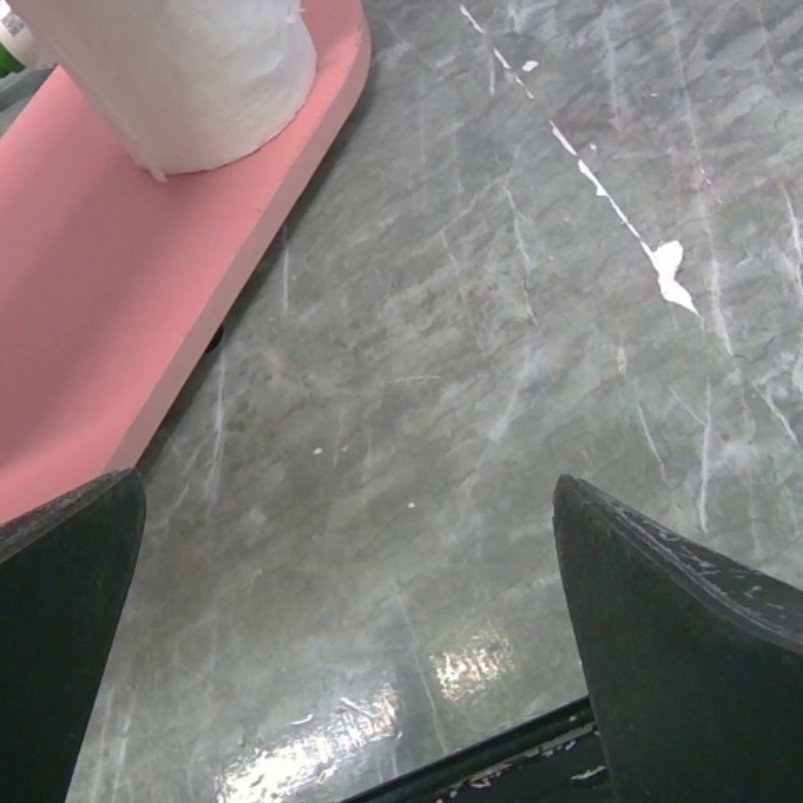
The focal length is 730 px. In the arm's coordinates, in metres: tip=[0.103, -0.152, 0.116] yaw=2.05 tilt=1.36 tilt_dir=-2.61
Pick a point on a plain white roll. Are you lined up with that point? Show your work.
Plain white roll: at (191, 71)
Going straight down, the gripper lands at: (431, 600)
Error right in the image ≈ -0.078 m
Error up in the image ≈ 0.191 m
Image right, in the arm's axes = (cos(yaw), sin(yaw)) = (cos(2.05), sin(2.05)) = (-0.461, 0.887)
Image up, in the arm's axes = (-sin(yaw), cos(yaw)) = (-0.887, -0.461)
Move = error right · image right + error up · image up = -0.078 · (-0.461, 0.887) + 0.191 · (-0.887, -0.461) = (-0.133, -0.157) m
Target = tip + move = (0.103, -0.152) + (-0.133, -0.157) = (-0.030, -0.309) m
Distance to move = √((-0.133)² + (-0.157)²) = 0.206 m
Lined up (within 0.02 m)? 0.206 ≥ 0.02, so no
